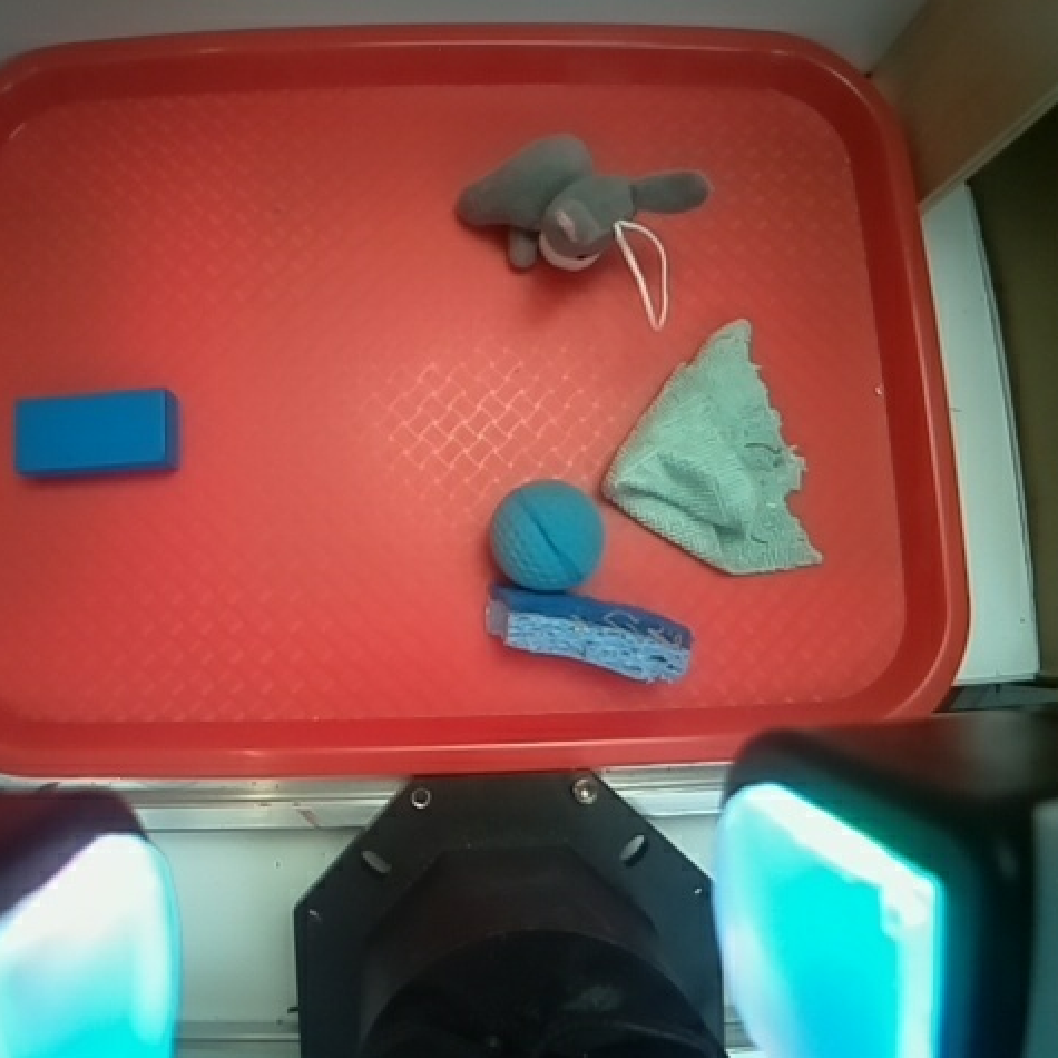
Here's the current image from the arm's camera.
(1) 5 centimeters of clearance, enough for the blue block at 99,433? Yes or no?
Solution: yes
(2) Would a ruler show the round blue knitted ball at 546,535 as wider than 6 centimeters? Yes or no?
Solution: no
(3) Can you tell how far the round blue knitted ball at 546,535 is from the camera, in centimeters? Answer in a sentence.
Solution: In this image, the depth of the round blue knitted ball at 546,535 is roughly 25.0 centimeters.
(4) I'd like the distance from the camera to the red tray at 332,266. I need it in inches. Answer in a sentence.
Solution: In this image, the depth of the red tray at 332,266 is roughly 11.5 inches.
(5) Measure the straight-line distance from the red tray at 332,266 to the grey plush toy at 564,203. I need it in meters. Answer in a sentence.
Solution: From the red tray at 332,266 to the grey plush toy at 564,203 it is 0.095 meters.
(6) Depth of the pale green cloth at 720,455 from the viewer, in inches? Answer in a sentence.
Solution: The camera is separated from the pale green cloth at 720,455 by 10.6 inches.
